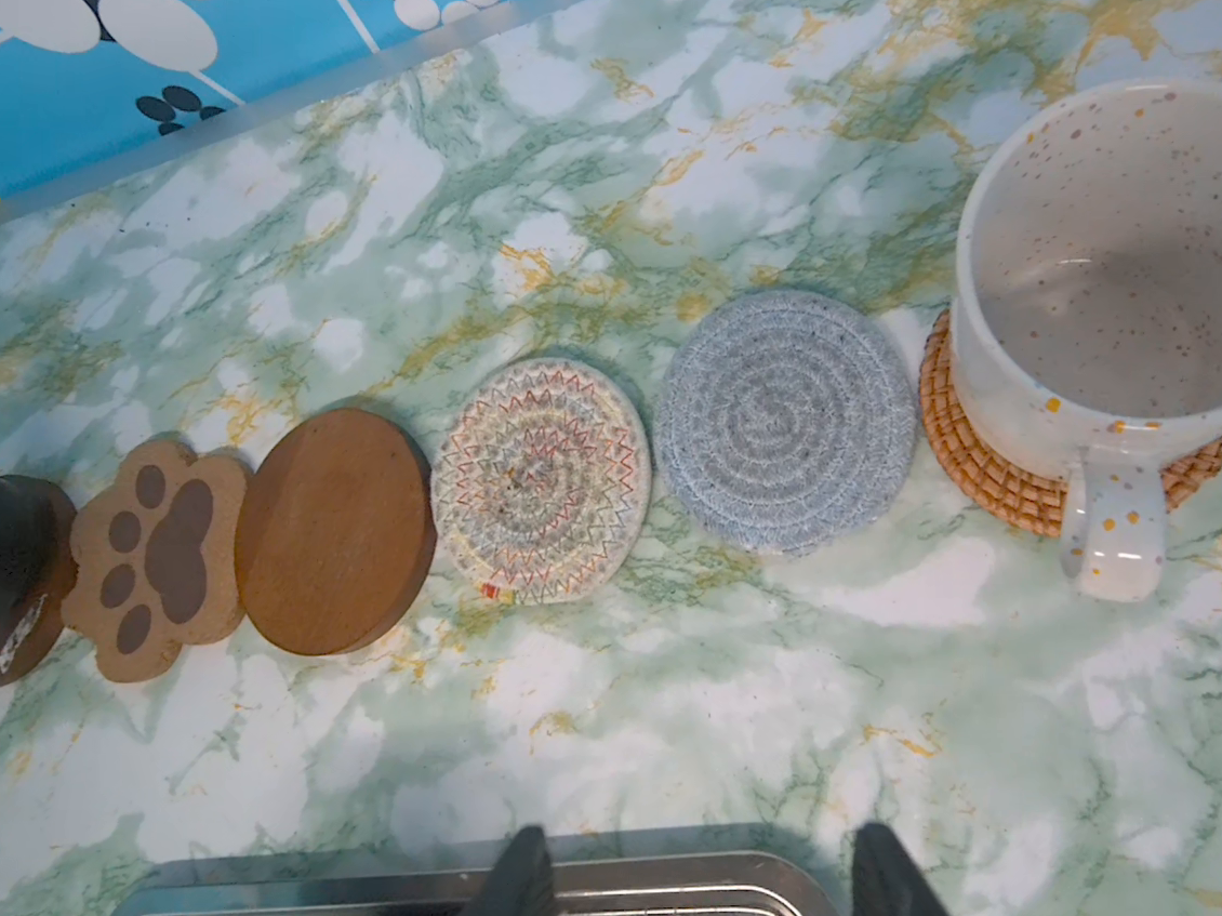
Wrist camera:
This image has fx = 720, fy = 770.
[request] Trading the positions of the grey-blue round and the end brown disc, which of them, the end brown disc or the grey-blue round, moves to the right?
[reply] the end brown disc
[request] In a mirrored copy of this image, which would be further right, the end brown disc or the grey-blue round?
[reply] the end brown disc
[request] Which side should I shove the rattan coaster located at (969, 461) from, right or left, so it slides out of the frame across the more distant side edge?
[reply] right
